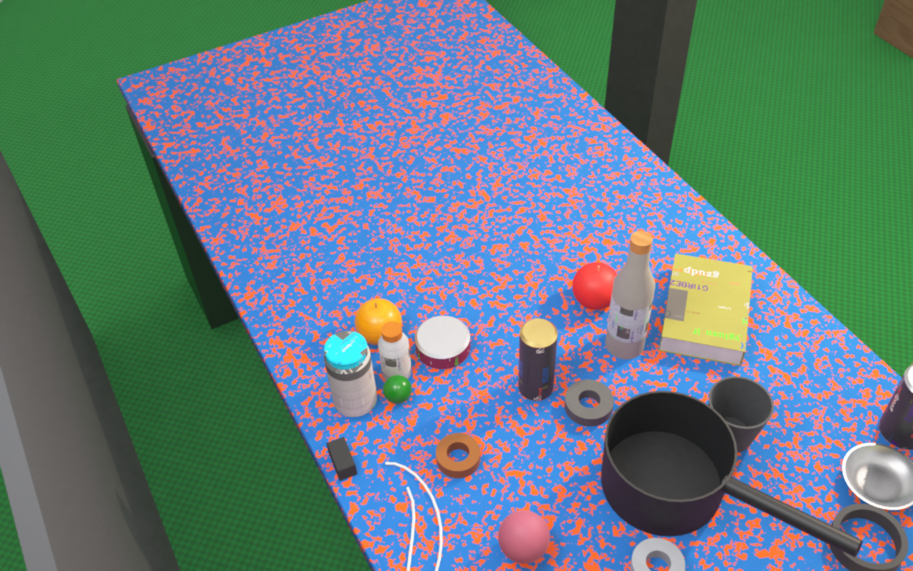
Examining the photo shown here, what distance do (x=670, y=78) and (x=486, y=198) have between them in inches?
37.31

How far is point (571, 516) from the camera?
1.265 metres

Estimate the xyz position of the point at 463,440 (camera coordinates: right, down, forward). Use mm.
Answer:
(10, 218, 1330)

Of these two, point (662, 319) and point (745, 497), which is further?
point (662, 319)

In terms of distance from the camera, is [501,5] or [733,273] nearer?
[733,273]

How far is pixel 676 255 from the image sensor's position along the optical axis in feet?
5.046

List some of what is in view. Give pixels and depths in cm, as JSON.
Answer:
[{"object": "bowl", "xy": [879, 475], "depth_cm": 128.8}, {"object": "book", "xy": [707, 310], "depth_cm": 145.7}]

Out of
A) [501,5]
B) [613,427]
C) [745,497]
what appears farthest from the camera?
[501,5]

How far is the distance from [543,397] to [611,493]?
192mm

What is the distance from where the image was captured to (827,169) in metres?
2.761

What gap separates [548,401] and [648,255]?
26.6 cm

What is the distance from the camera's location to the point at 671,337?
1.422 metres

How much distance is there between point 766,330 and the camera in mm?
1471

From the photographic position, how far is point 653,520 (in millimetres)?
1217

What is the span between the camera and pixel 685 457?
1316 mm

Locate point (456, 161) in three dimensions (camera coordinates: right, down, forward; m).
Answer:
(0.001, -0.233, 1.768)

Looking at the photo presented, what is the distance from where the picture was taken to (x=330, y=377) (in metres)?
1.324

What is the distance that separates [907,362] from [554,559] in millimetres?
1439
